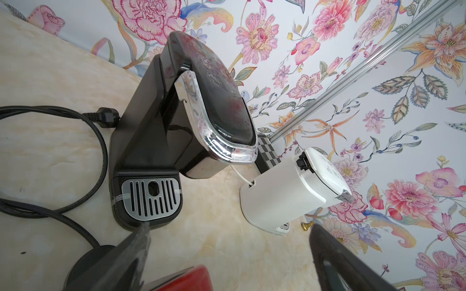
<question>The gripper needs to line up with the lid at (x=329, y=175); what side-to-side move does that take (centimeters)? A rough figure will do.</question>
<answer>22 cm right, approximately.</answer>
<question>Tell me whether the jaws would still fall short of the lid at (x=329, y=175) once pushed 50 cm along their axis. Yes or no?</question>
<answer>no</answer>
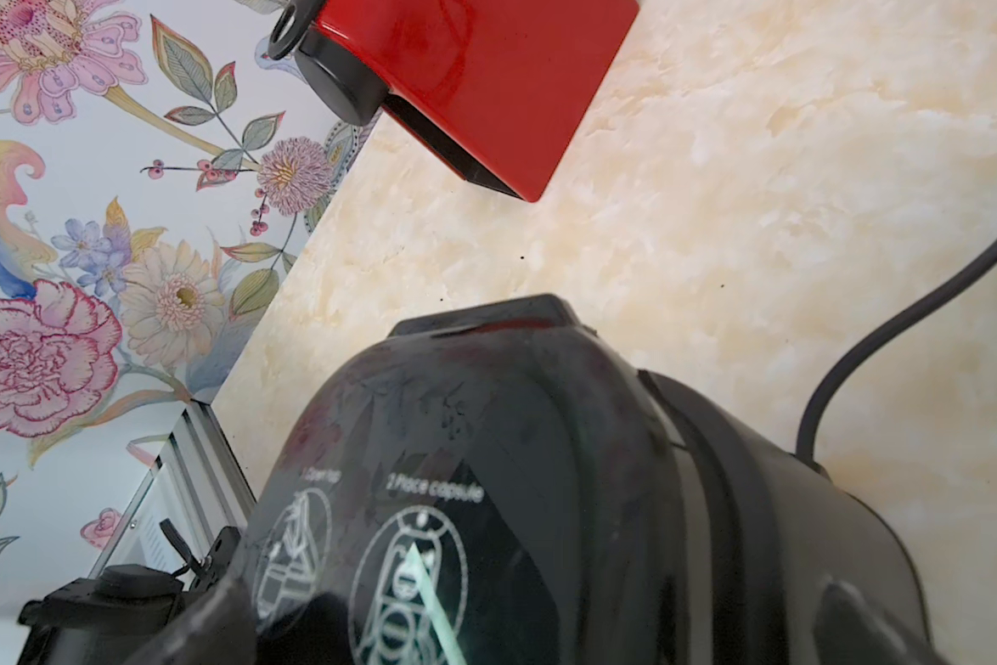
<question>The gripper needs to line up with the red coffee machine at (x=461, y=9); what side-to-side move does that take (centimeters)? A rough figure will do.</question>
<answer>5 cm left, approximately.</answer>
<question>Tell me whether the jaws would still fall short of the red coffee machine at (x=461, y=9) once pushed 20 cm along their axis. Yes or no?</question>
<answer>yes</answer>
